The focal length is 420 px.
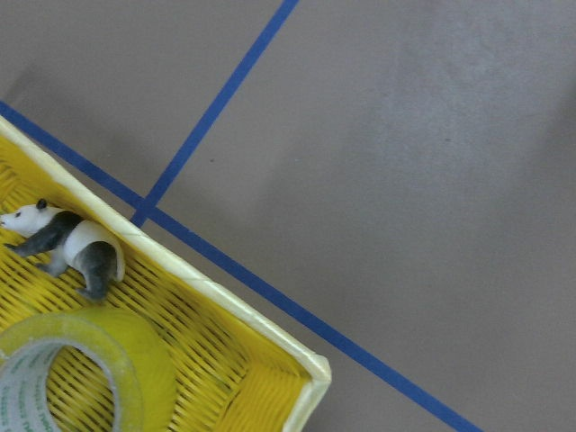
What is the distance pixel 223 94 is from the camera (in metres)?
0.317

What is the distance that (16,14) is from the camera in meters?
0.332

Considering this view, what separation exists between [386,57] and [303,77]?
0.065 metres

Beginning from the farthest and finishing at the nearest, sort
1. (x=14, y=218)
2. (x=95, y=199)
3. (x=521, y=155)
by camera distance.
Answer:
(x=521, y=155) → (x=14, y=218) → (x=95, y=199)

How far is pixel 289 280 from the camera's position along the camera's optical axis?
300 mm

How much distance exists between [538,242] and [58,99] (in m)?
0.375

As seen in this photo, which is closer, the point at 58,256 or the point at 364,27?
the point at 58,256

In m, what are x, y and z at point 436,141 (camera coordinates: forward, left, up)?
(0.306, -0.110, 0.054)

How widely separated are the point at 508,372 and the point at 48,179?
1.086 feet

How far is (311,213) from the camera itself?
0.999 feet

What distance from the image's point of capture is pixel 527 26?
0.313m

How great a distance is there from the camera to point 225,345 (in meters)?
0.286

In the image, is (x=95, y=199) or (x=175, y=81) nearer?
(x=95, y=199)

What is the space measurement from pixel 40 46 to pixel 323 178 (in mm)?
248

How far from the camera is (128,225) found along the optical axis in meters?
0.236

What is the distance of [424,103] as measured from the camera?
31.0cm

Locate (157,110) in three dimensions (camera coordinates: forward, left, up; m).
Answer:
(0.318, 0.100, 0.080)

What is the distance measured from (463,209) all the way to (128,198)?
0.247m

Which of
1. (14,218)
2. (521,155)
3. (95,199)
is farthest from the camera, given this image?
(521,155)

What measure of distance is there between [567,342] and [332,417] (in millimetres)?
172

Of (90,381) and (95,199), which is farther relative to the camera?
(90,381)

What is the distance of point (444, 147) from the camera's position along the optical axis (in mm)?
305

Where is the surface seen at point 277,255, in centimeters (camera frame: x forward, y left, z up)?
(30.2, 0.8, -3.0)
